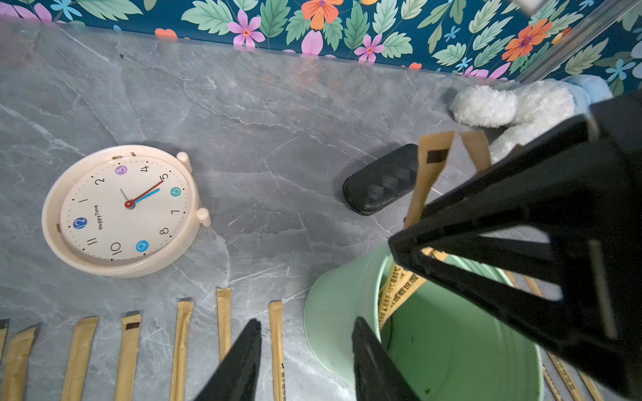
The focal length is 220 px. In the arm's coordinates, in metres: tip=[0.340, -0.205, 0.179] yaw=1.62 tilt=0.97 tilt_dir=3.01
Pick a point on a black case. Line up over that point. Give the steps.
Black case: pixel (384, 180)
Where the gripper would land: (271, 327)
Error right in the picture ≈ 0.135 m
Error up in the picture ≈ 0.164 m
Picture right, in the arm's axes = (cos(yaw), sin(yaw)) = (cos(1.62), sin(1.62)) = (-0.049, 0.999)
Picture up, in the arm's axes = (-sin(yaw), cos(yaw)) = (-0.999, -0.049)
Move = error right × picture right + error up × picture up = 0.135 × (-0.049, 0.999) + 0.164 × (-0.999, -0.049) = (-0.170, 0.127) m
Target = tip + move = (0.340, -0.205) + (-0.170, 0.127) = (0.170, -0.078) m
Length of the move = √((-0.170)² + 0.127²) = 0.212 m
Lined up to begin with (within 0.02 m)? 0.212 ≥ 0.02, so no
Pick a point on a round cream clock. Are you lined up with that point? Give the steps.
Round cream clock: pixel (123, 213)
Where the gripper would land: (271, 327)
Error right in the picture ≈ -0.152 m
Error up in the picture ≈ 0.093 m
Picture right, in the arm's axes = (cos(yaw), sin(yaw)) = (cos(1.62), sin(1.62)) = (-0.049, 0.999)
Picture up, in the arm's axes = (-sin(yaw), cos(yaw)) = (-0.999, -0.049)
Move = error right × picture right + error up × picture up = -0.152 × (-0.049, 0.999) + 0.093 × (-0.999, -0.049) = (-0.085, -0.156) m
Target = tip + move = (0.340, -0.205) + (-0.085, -0.156) = (0.255, -0.361) m
Length of the move = √((-0.085)² + (-0.156)²) = 0.178 m
Lined up (within 0.02 m)? 0.178 ≥ 0.02, so no
